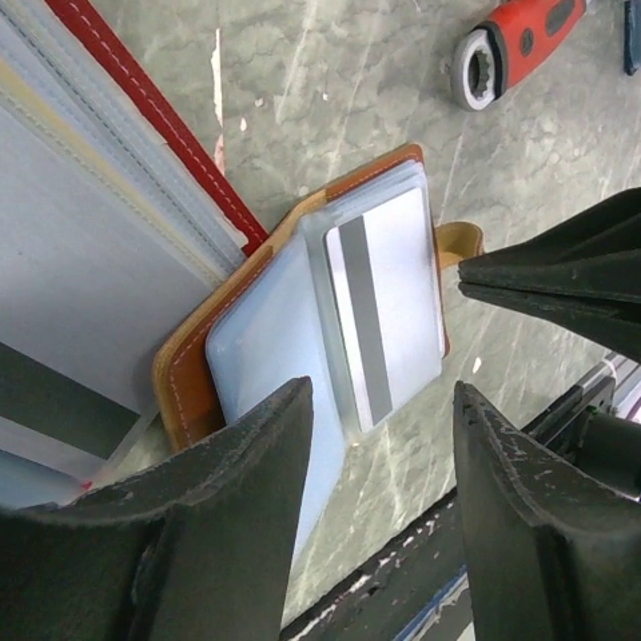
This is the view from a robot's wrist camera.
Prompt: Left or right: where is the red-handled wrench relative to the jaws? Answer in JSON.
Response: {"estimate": "right"}

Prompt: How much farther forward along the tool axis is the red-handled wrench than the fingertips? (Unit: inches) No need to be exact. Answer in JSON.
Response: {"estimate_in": 7}

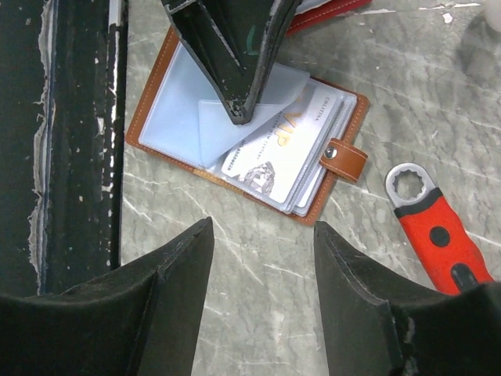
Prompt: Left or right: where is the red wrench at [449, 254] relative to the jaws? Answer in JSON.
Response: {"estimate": "right"}

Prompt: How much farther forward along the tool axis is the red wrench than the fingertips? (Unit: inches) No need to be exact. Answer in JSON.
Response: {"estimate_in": 1}

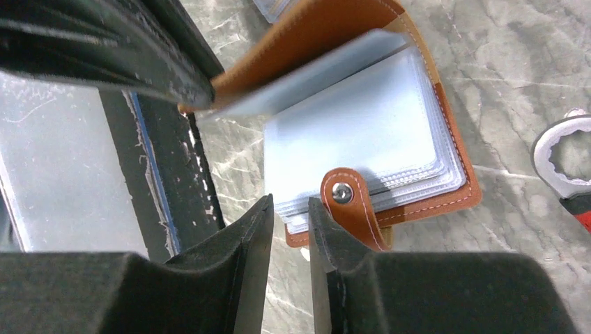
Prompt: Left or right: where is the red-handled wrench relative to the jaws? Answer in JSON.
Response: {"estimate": "right"}

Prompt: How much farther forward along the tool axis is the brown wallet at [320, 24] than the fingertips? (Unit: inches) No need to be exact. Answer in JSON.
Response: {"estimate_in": 1}

